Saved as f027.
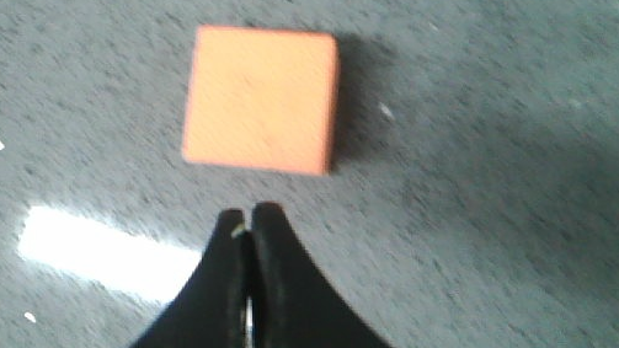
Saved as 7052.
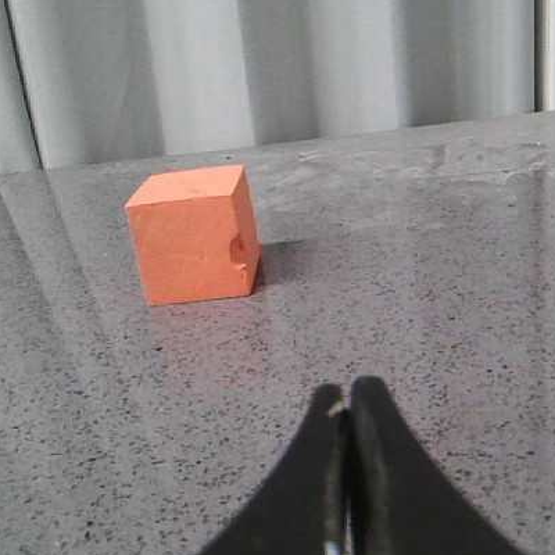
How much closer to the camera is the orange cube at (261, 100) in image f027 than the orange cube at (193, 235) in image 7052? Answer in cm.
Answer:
12.4 centimeters
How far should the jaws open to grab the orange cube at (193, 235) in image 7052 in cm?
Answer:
7.2 centimeters
